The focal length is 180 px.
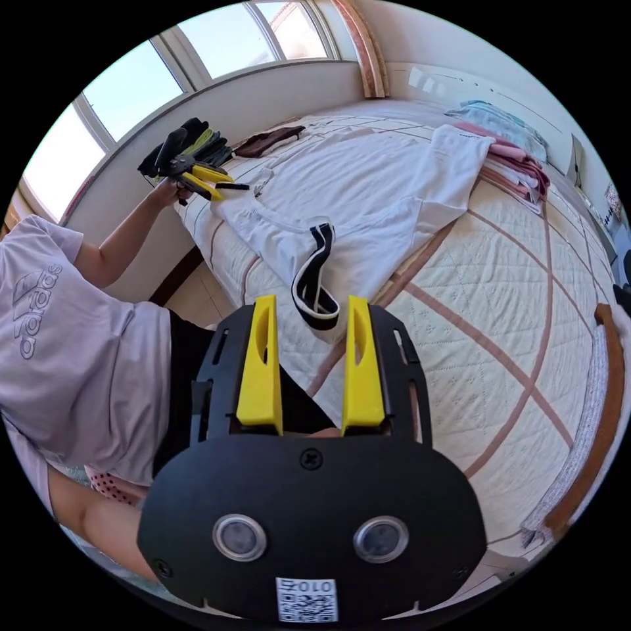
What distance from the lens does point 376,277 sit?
0.599 ft

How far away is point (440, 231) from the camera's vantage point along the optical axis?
0.19 metres

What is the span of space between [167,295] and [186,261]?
34.6cm

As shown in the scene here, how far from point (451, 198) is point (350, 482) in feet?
1.20

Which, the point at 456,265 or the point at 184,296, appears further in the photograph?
the point at 184,296

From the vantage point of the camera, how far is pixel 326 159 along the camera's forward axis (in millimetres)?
342

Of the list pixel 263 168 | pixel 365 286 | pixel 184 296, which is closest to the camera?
pixel 365 286

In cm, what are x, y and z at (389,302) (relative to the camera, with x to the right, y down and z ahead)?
(7.6, -2.0, 17.9)

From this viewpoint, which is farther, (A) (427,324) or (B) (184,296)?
(B) (184,296)

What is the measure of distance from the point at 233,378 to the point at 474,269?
0.25 m

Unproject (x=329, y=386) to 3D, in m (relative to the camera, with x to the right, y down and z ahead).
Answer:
(0.014, 0.066, 0.181)

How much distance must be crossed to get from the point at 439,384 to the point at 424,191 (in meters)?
0.29

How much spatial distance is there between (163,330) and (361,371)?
1.270 feet

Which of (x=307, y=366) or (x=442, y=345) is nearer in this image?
(x=442, y=345)

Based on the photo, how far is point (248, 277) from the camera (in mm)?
262

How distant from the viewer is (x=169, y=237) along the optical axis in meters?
1.02

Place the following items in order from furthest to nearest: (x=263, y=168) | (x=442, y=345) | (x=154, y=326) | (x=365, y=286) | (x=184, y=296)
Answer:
(x=184, y=296) > (x=263, y=168) > (x=154, y=326) > (x=365, y=286) > (x=442, y=345)

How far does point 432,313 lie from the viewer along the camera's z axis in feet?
0.53

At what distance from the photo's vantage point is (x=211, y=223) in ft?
1.18

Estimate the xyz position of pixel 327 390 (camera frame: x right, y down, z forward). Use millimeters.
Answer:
(12, 71, 182)

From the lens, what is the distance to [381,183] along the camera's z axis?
256 mm

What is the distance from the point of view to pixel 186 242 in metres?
1.14

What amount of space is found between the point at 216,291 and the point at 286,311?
111.6 centimetres
